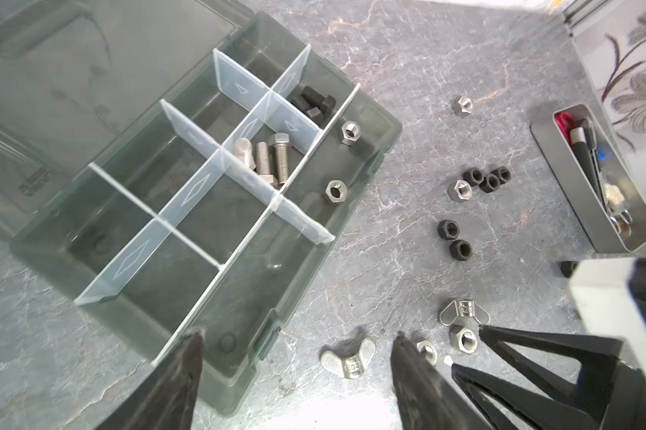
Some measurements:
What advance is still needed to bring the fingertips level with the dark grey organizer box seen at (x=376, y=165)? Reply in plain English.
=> The axial distance from the jaws to the dark grey organizer box seen at (x=376, y=165) is 18.0 centimetres.
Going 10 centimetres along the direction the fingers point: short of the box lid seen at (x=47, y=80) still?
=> yes
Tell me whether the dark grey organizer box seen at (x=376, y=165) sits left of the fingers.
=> no
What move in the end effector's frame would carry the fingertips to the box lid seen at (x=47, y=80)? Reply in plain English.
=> The fingertips will meet the box lid seen at (x=47, y=80) after a gripper-frame move of 24.5 centimetres left, 8.0 centimetres up and 21.6 centimetres forward.
